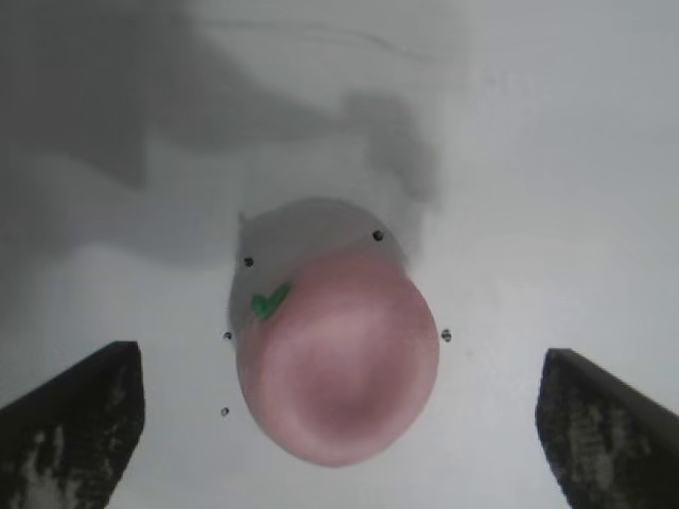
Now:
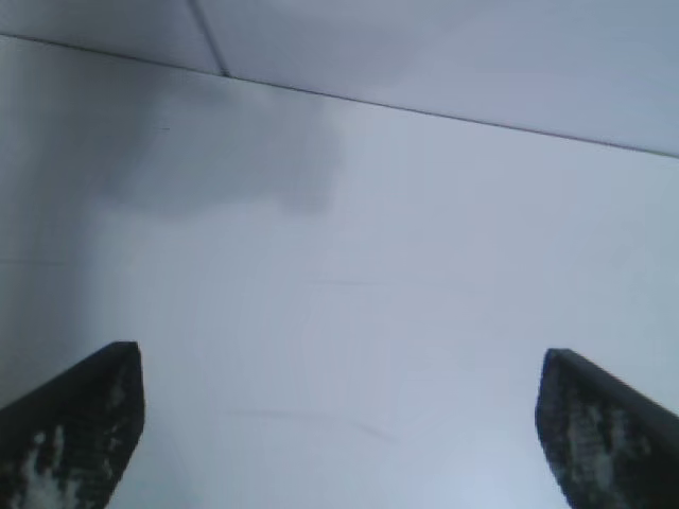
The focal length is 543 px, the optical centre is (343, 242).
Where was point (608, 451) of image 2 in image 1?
on the gripper
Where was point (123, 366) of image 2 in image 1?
on the gripper
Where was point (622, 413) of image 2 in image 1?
on the gripper
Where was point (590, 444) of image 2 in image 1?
on the gripper
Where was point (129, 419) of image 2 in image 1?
on the gripper
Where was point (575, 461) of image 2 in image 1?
on the gripper
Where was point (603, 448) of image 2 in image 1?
on the gripper
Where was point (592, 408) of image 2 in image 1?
on the gripper
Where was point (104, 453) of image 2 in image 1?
on the gripper
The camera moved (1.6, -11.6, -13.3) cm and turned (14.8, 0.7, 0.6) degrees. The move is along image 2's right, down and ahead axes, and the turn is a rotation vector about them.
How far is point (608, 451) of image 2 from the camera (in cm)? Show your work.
Match in image 1: it moves with the camera, so can't triangulate
Depth by eye: about 9.5 cm
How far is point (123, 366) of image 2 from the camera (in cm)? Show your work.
Match in image 1: it moves with the camera, so can't triangulate
Depth by eye: about 10.9 cm
